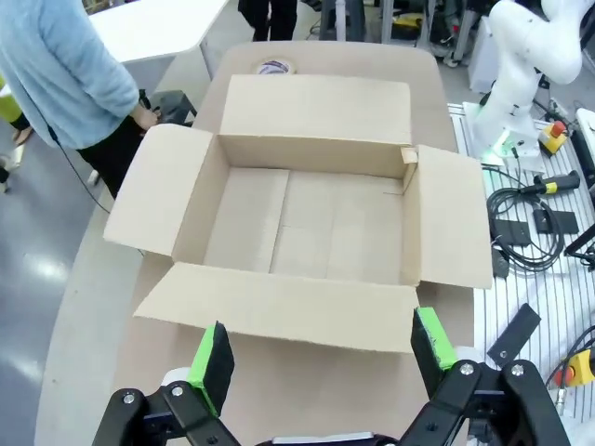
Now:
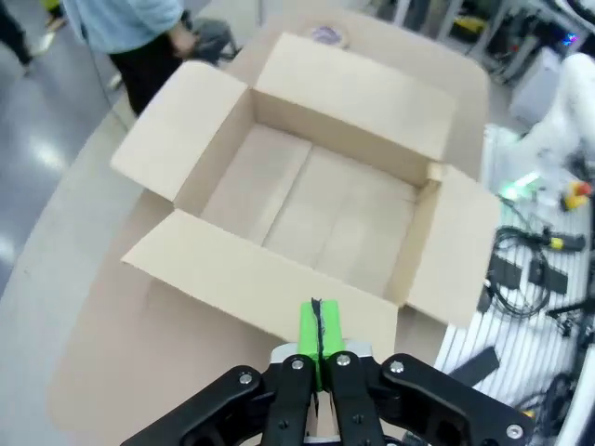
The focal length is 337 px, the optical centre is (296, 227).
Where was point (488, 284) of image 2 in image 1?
[500, 249]
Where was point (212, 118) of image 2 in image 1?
[188, 170]
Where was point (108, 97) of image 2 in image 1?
[91, 192]
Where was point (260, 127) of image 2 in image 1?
[237, 170]
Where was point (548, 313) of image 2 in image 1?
[568, 253]
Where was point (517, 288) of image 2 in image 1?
[530, 243]
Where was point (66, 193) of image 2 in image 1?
[75, 294]
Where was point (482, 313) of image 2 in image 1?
[505, 278]
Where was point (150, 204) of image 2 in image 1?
[151, 268]
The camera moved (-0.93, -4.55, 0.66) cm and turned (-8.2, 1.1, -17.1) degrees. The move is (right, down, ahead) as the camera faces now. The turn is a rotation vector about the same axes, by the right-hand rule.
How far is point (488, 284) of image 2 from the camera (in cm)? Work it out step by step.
In image 1: (500, 249)
Lens distortion: too large to triangulate
Depth ≈ 68.6 cm
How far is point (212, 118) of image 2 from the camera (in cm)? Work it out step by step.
In image 1: (188, 170)
Lens distortion: too large to triangulate
Depth ≈ 50.3 cm
